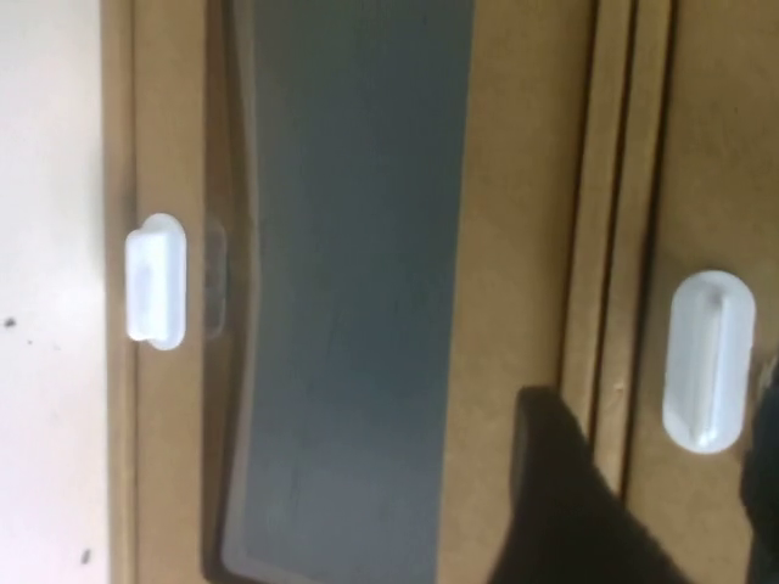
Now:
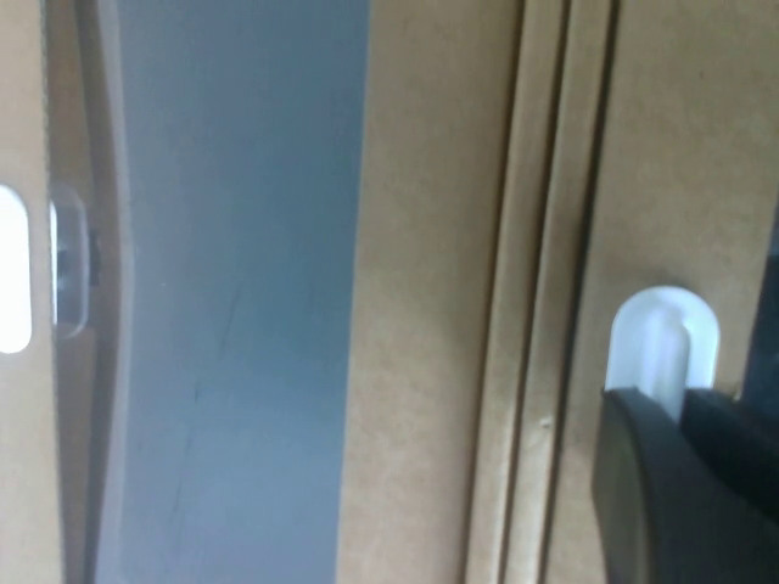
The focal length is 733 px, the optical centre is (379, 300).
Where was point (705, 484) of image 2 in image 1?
on the gripper
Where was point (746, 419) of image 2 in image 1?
on the gripper
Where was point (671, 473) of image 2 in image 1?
on the gripper
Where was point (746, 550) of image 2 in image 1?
on the gripper
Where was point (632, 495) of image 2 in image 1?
on the gripper
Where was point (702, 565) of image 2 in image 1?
on the gripper
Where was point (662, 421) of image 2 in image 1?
on the gripper
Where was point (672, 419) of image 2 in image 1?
on the gripper
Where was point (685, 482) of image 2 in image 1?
on the gripper
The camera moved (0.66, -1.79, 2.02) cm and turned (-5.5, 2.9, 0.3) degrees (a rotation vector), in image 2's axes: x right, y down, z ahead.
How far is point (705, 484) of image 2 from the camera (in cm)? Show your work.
Match in image 1: it moves with the camera, so can't triangulate
Depth by eye ≈ 8.2 cm
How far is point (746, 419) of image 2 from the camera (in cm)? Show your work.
Match in image 1: it moves with the camera, so can't triangulate
Depth by eye ≈ 9.9 cm
